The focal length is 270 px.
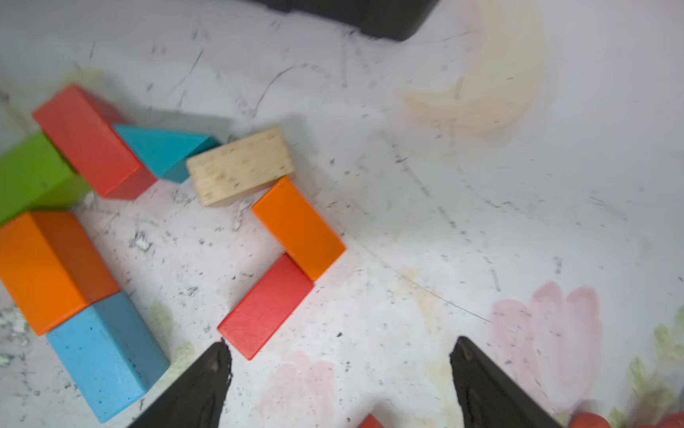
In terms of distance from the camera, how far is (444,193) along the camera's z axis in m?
0.21

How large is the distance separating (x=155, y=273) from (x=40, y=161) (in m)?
0.09

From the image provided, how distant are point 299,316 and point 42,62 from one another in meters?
0.24

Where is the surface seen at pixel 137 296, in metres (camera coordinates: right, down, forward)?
(-0.140, 0.052, 0.181)

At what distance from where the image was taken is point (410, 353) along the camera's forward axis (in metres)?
0.21

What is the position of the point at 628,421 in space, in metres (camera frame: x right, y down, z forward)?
(0.244, 0.165, 0.236)

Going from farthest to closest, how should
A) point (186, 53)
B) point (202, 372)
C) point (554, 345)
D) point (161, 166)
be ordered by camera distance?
point (554, 345) > point (186, 53) > point (161, 166) > point (202, 372)

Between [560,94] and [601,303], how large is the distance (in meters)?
0.17

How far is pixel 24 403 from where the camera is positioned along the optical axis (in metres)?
0.17

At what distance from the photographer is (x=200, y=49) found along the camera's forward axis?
0.613 ft

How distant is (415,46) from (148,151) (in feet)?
0.67

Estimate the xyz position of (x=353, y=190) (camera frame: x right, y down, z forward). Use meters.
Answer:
(0.008, -0.017, 0.203)

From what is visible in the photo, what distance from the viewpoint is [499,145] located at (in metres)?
0.22

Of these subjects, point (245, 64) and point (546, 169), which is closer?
point (245, 64)

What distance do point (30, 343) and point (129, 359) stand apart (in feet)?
0.26

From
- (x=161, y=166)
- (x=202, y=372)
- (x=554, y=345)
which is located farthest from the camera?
(x=554, y=345)

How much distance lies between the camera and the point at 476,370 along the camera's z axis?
82mm

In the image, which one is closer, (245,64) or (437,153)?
(245,64)

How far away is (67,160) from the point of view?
5.95 inches

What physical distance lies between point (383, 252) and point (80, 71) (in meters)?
0.24

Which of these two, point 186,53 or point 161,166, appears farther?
point 186,53

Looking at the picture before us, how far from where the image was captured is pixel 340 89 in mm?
202

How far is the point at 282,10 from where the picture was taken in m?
0.19
